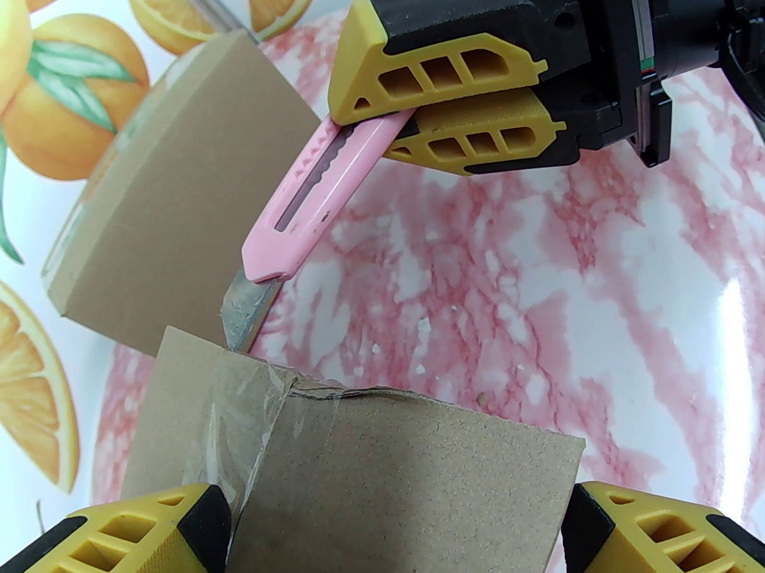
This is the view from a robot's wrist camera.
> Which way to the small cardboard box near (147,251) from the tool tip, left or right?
left
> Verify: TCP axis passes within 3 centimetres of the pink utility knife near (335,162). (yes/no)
no
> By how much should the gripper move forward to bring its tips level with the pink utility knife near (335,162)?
0.056 metres
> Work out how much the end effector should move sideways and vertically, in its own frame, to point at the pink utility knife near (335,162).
0.008 metres to the left; 0.066 metres up
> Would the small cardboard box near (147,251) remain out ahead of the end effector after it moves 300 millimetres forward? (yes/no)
no
